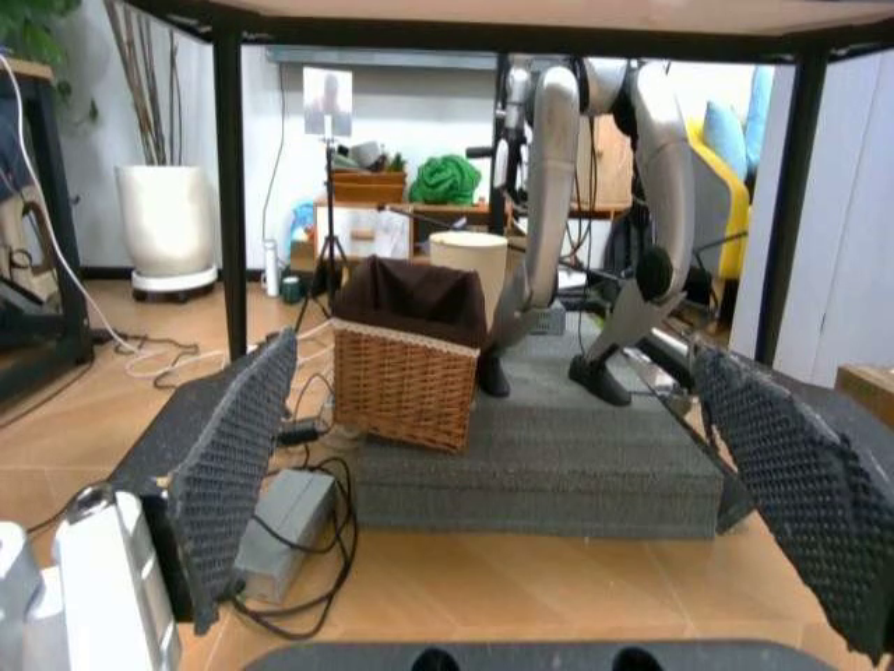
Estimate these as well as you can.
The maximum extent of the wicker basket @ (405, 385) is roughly 28.7 cm.
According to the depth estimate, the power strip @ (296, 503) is 92.3 cm from the camera.
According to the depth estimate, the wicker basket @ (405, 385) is 93.7 cm from the camera.
